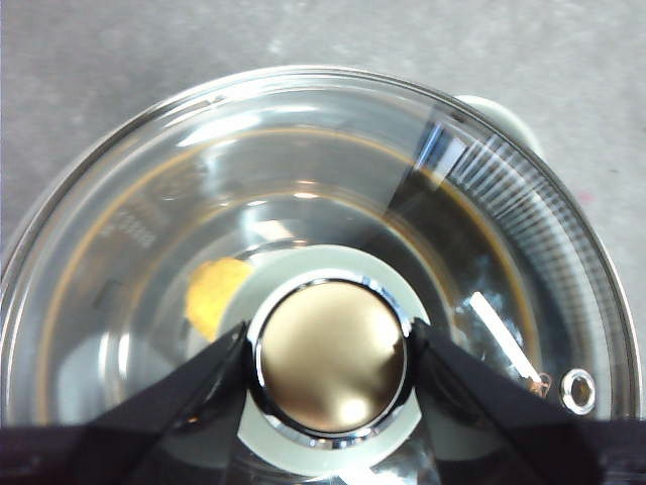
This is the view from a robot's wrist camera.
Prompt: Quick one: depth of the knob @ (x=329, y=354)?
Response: about 11.4 centimetres

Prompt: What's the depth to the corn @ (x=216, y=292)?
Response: about 22.1 centimetres

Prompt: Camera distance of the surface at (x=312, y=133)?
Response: about 20.8 centimetres

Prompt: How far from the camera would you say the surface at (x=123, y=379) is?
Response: about 21.5 centimetres

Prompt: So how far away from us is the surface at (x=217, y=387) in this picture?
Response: about 9.9 centimetres

